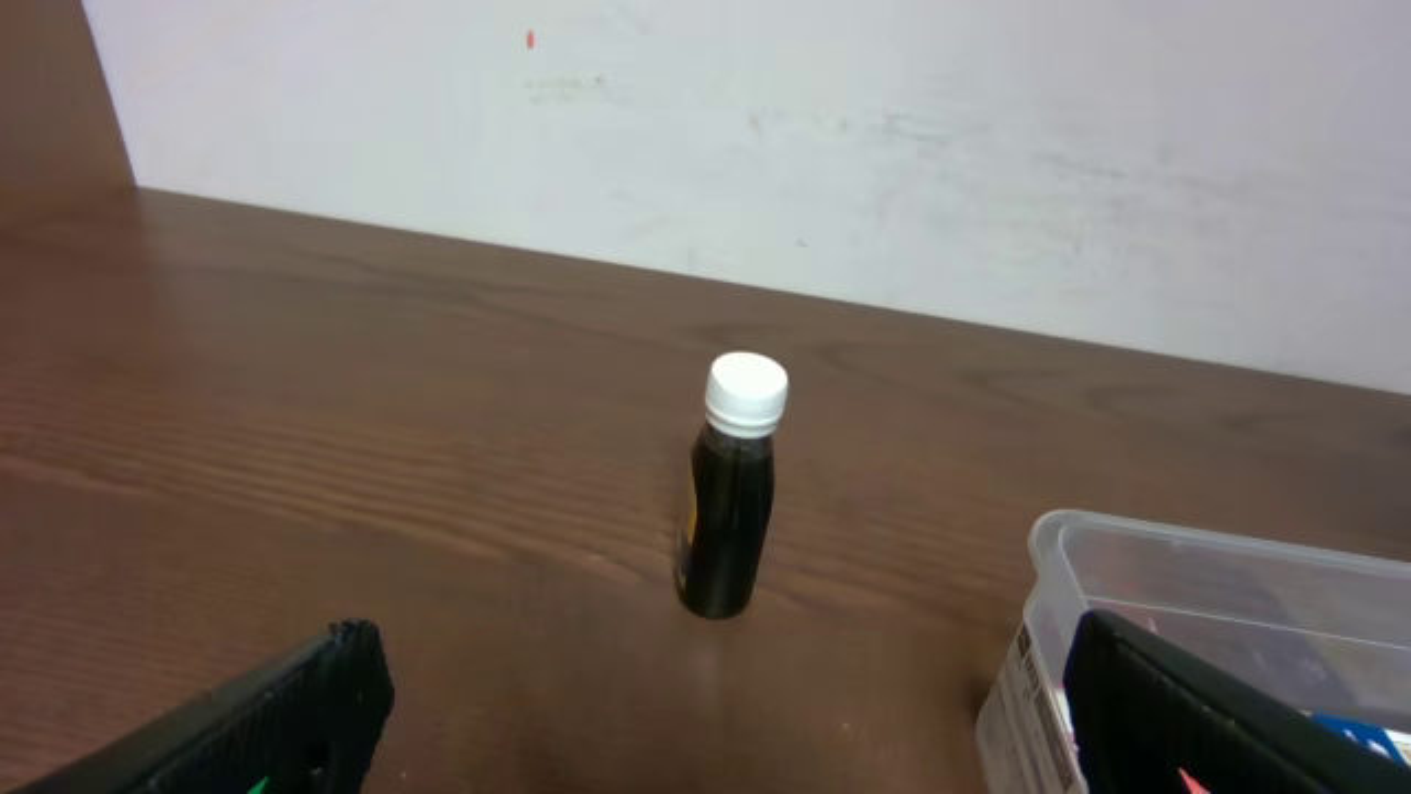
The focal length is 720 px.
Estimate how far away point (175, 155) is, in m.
0.616
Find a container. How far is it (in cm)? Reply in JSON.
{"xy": [1290, 614], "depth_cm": 24.8}
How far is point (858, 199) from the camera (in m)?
0.571
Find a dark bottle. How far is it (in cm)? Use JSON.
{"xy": [746, 387], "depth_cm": 26.0}
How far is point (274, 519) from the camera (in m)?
0.325
